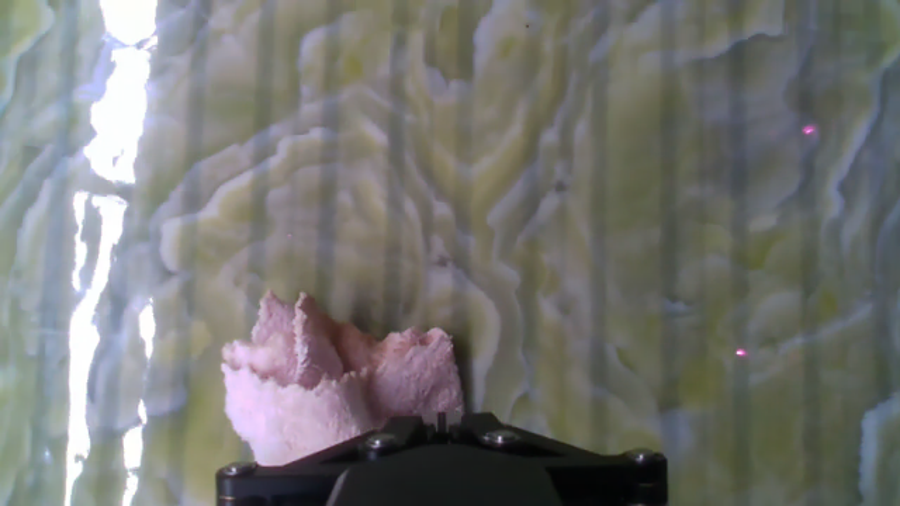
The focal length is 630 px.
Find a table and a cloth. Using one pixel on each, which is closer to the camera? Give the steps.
Table: pixel (634, 211), depth ≈ 36.9 cm
Cloth: pixel (338, 387), depth ≈ 29.1 cm
Compare the depths: 29.1 < 36.9
Answer: cloth
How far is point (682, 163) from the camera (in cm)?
37.0
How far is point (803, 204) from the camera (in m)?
0.367
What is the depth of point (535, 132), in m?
0.373
